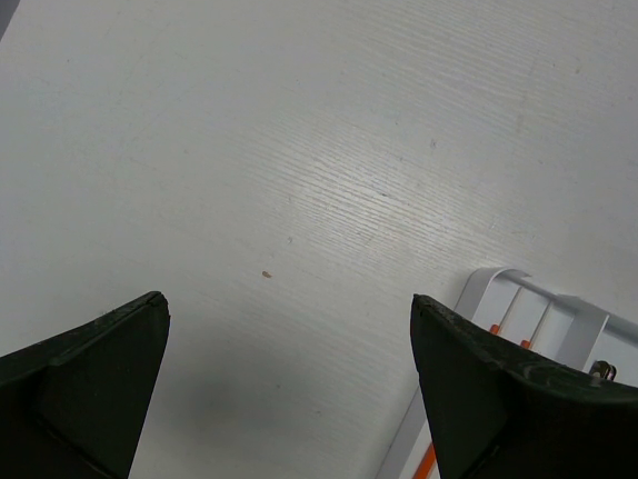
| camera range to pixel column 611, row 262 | 31.8 cm |
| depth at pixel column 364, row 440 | 30.4 cm |
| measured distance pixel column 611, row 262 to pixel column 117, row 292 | 35.6 cm |
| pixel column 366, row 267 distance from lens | 31.2 cm |
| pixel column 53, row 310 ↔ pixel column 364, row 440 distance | 24.0 cm |
